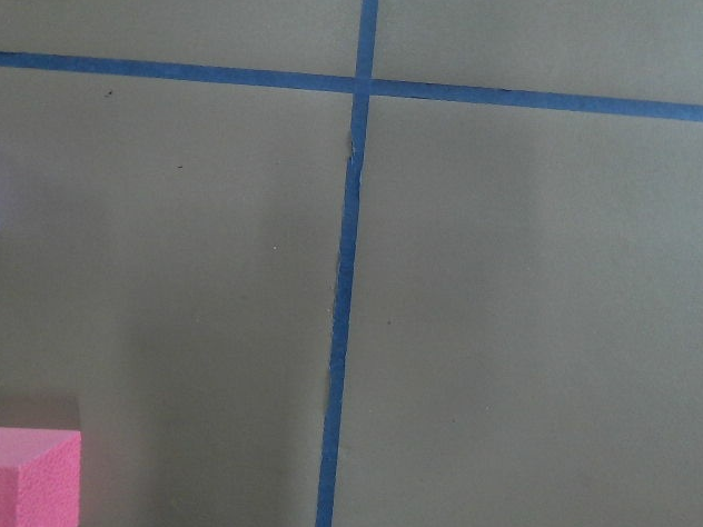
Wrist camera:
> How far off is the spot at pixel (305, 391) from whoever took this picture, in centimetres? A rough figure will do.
32 centimetres.
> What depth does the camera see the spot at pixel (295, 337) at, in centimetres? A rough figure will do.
32 centimetres.
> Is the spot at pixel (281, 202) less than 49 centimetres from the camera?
Yes.
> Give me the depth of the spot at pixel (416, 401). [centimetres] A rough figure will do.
32 centimetres.
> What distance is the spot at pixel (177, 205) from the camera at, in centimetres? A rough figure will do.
32 centimetres.
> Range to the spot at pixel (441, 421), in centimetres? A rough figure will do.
32 centimetres.
